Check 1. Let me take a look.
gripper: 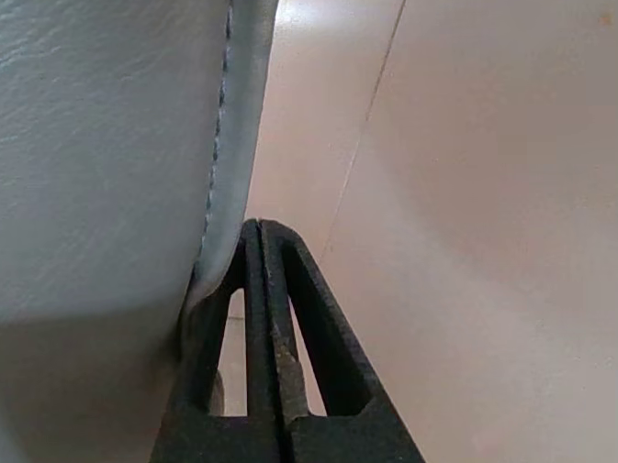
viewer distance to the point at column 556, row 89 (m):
0.343
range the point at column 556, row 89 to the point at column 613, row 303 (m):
0.122
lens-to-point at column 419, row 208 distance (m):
0.490
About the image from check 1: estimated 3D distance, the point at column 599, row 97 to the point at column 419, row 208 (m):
0.193
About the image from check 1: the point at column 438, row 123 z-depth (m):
0.472
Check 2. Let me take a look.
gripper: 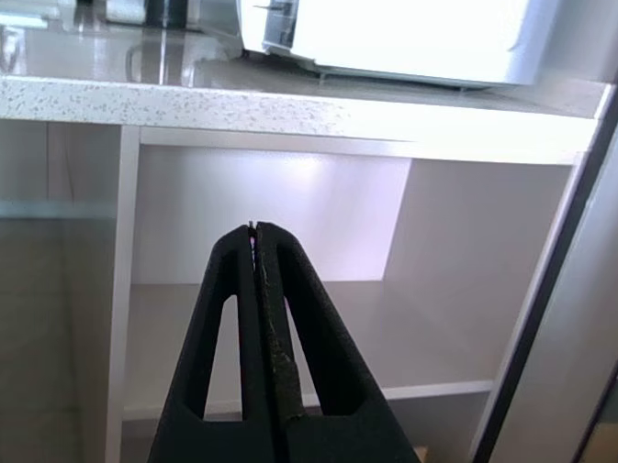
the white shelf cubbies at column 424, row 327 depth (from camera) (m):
1.049
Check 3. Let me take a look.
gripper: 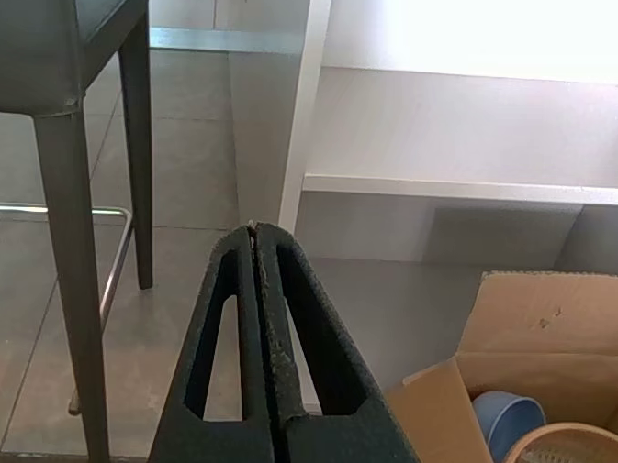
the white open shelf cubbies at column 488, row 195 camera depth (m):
0.652
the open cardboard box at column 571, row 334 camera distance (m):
0.788
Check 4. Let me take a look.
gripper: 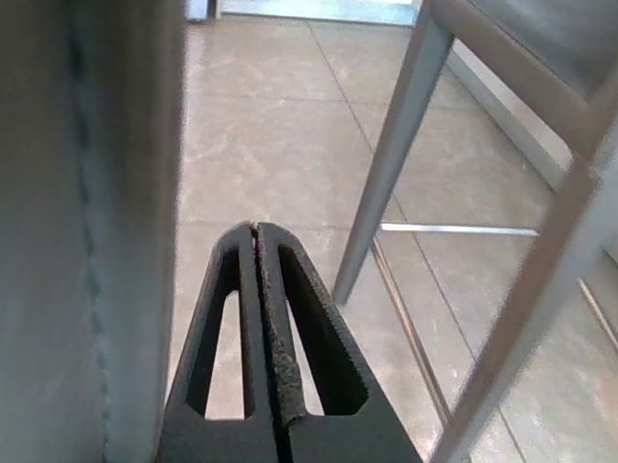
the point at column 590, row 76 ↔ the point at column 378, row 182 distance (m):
0.427
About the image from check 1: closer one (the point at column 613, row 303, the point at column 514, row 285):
point at column 613, row 303
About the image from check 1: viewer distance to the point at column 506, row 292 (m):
0.363
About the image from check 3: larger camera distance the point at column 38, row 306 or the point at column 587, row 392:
point at column 38, row 306
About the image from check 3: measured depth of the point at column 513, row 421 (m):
0.774
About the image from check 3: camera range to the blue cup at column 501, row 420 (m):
0.766
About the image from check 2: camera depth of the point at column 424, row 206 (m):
1.102
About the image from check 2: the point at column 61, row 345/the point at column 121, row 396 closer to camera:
point at column 121, row 396
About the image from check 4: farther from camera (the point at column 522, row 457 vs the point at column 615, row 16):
point at column 522, row 457
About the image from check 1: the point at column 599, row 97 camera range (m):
0.309
